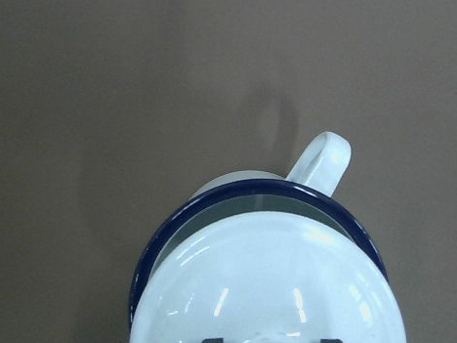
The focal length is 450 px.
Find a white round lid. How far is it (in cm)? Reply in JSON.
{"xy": [263, 280], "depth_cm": 13.0}
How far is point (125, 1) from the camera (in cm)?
28.5
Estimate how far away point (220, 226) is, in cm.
14.2
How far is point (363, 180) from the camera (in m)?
0.289
